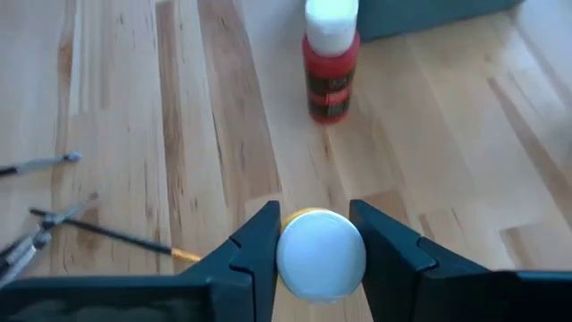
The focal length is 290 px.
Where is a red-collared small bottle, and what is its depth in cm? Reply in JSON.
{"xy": [331, 43], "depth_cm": 15.2}
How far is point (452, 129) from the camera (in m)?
0.219
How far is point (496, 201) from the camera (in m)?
0.198
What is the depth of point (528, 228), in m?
0.190
